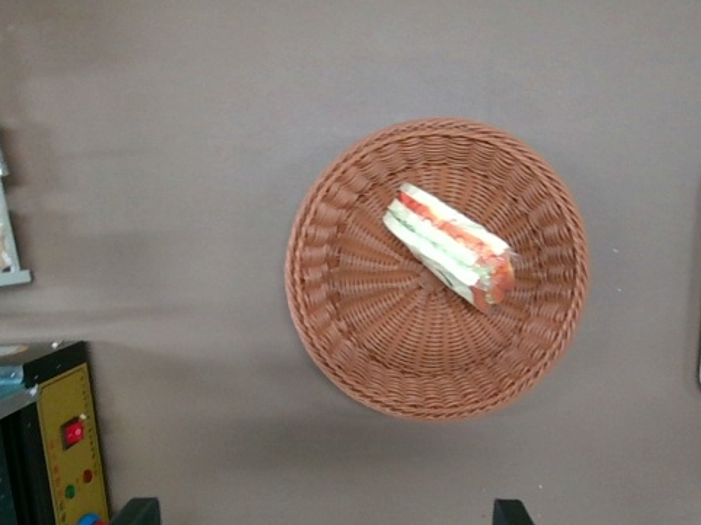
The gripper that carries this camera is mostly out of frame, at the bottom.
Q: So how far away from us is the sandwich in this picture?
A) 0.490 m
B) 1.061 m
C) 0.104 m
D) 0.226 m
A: A)
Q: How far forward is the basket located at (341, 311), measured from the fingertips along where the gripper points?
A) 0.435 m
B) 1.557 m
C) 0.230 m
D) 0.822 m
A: A)
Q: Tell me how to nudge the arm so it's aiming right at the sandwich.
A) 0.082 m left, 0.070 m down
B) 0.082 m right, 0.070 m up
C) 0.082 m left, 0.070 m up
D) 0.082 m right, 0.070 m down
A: B)
